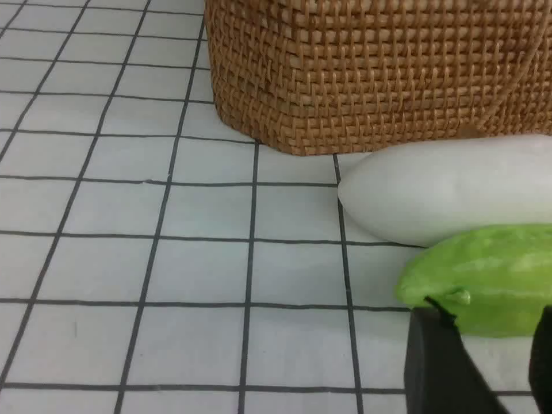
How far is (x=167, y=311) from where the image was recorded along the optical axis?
229mm

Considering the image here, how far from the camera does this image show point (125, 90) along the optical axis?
34.1cm

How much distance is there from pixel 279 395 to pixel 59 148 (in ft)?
0.622

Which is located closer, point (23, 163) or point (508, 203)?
point (508, 203)

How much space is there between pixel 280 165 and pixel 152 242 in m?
0.087

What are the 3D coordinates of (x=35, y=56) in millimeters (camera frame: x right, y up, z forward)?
(-164, 103, 362)

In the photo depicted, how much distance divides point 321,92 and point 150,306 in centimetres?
13.9

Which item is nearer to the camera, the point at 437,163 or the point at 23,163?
the point at 437,163

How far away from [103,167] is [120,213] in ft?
0.123

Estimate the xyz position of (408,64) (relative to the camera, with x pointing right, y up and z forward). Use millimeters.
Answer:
(69, 75, 272)

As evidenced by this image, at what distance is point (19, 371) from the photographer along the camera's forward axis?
20.7 cm

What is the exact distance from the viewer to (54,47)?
0.371m

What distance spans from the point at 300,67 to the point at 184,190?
0.089m

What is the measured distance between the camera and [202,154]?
0.301m

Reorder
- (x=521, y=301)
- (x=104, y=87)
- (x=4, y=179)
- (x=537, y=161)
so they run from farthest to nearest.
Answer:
(x=104, y=87) > (x=4, y=179) > (x=537, y=161) > (x=521, y=301)

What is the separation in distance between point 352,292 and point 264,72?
4.84 inches

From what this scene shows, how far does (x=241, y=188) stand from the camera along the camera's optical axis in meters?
0.284

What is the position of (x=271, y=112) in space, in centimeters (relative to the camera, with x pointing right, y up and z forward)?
(-0.3, 5.2, 28.8)

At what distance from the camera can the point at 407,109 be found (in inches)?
11.54

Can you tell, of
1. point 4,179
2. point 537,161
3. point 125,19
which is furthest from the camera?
point 125,19

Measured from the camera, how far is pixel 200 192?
28.0 cm

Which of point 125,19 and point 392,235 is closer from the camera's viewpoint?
point 392,235

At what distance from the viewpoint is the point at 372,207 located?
24.6cm
